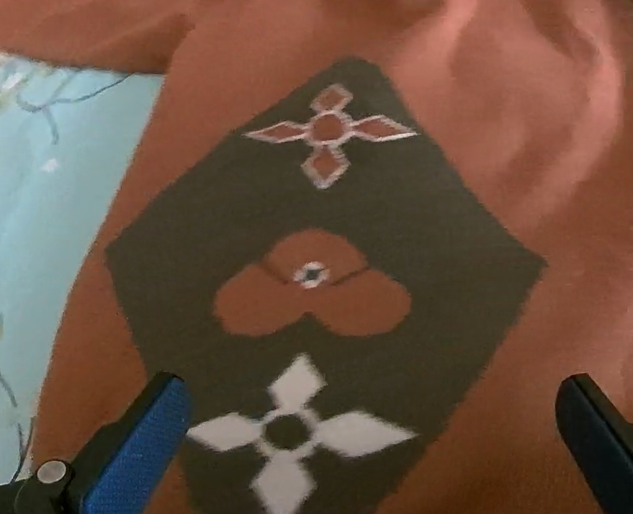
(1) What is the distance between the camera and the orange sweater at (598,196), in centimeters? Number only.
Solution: 17.1
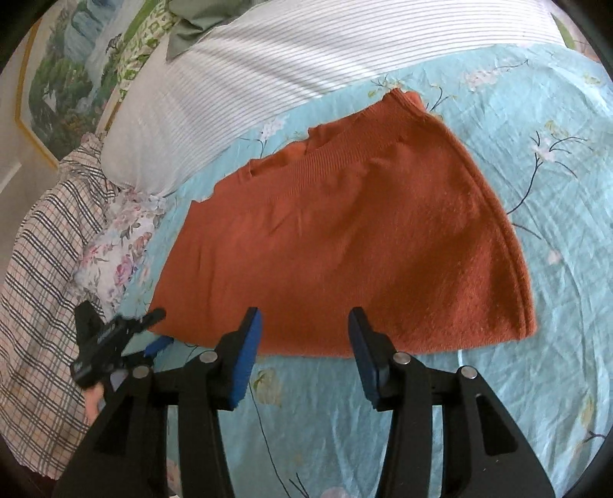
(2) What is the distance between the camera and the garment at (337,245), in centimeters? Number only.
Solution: 19.5
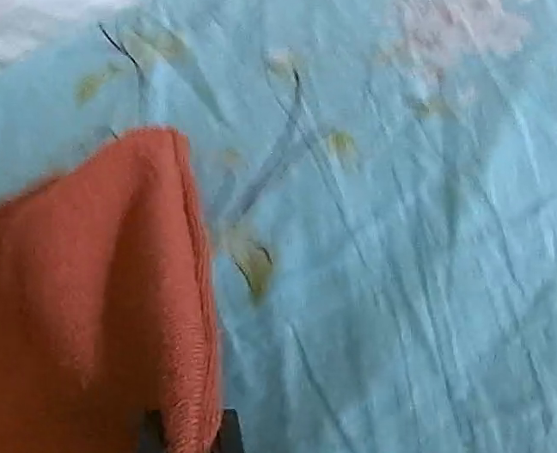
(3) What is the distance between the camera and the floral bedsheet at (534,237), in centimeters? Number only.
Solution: 12.9
